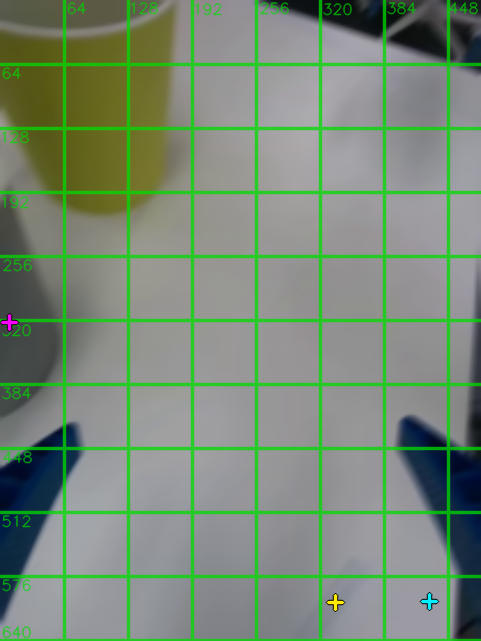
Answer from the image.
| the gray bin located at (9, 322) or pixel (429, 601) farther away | pixel (429, 601) |
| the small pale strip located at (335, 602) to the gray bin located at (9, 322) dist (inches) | 13.6 |
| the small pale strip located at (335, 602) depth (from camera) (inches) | 14.2 |
